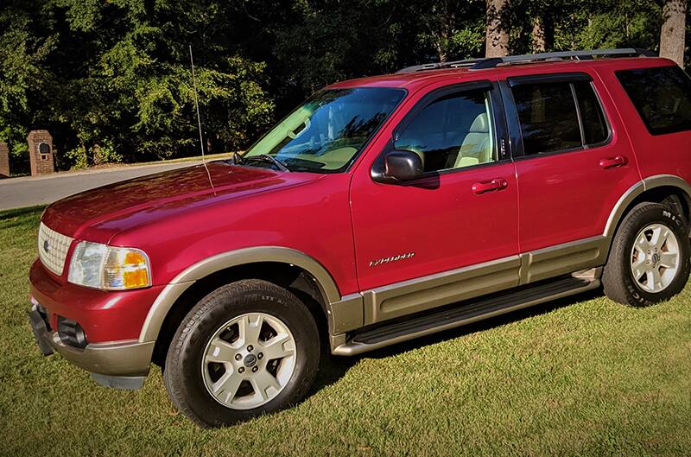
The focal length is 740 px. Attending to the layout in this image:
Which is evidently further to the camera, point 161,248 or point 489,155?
point 489,155

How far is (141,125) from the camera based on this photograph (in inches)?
1004

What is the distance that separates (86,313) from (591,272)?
3642 mm

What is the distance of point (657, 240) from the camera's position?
18.6 ft

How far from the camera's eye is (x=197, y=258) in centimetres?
390

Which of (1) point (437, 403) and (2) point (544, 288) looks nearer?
(1) point (437, 403)

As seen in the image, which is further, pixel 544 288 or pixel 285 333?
pixel 544 288

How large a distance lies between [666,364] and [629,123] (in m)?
1.87

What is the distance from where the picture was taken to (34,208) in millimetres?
13133

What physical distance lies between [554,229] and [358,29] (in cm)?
2286

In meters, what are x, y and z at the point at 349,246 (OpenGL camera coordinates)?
(0.02, -0.11, -4.34)

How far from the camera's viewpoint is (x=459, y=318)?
477cm

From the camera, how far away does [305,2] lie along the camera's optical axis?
28.1 metres

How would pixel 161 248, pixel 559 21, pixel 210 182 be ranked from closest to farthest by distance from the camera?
pixel 161 248 → pixel 210 182 → pixel 559 21

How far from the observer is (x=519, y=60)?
17.8 ft

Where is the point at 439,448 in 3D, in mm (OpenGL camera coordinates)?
(476, -1118, -3746)

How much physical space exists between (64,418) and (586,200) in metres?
3.72

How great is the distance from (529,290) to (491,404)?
4.11 feet

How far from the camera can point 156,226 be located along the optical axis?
3869 millimetres

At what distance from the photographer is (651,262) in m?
5.67

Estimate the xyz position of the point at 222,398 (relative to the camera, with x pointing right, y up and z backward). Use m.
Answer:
(-0.67, -0.93, -4.04)

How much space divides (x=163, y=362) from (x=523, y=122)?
112 inches

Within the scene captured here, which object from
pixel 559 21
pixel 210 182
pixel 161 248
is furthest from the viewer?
pixel 559 21
